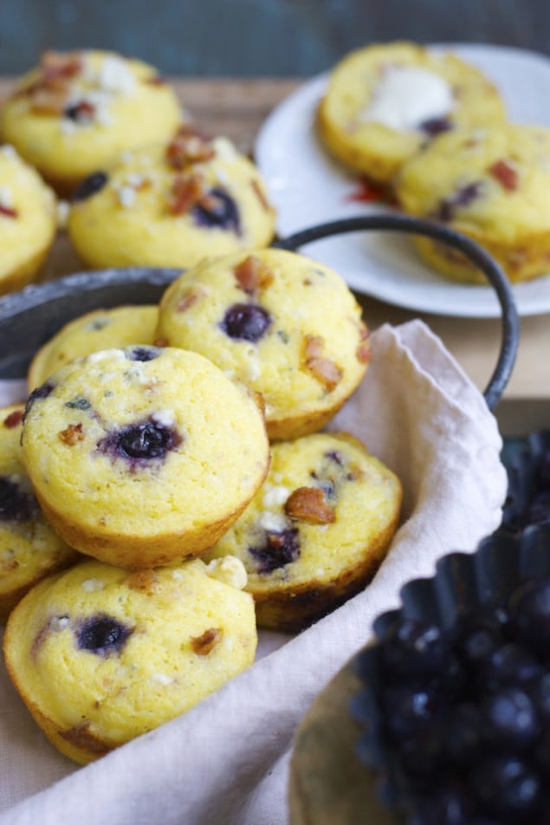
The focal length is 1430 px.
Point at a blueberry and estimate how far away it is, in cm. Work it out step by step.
Position in the image: (140, 441)
Endpoints: (98, 445), (181, 437)
Apparent size = sqrt((181 - 98)**2 + (445 - 437)**2) = 83 px
Real size ~ 2.2 cm
Distance from the camera = focal length * real size / apparent size = 1430 * 2.2 / 83 = 37.9 cm
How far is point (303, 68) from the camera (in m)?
0.861
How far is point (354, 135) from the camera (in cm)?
61.4
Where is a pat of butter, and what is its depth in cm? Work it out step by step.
Position in the image: (408, 99)
Endpoints: (359, 113), (451, 89)
Apparent size = sqrt((451 - 359)**2 + (113 - 89)**2) = 95 px
Real size ~ 4.2 cm
Distance from the camera = focal length * real size / apparent size = 1430 * 4.2 / 95 = 63.2 cm
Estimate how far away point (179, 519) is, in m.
0.374
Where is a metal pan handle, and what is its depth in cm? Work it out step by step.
Position in the image: (456, 244)
Endpoints: (346, 218), (519, 334)
Apparent size = sqrt((519 - 346)**2 + (334 - 218)**2) = 208 px
Real size ~ 6.7 cm
Distance from the camera = focal length * real size / apparent size = 1430 * 6.7 / 208 = 46.1 cm
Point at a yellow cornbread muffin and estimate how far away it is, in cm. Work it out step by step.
Position in the image: (144, 453)
Endpoints: (22, 451), (267, 455)
Apparent size = sqrt((267 - 22)**2 + (455 - 451)**2) = 245 px
Real size ~ 6.5 cm
Distance from the camera = focal length * real size / apparent size = 1430 * 6.5 / 245 = 37.9 cm
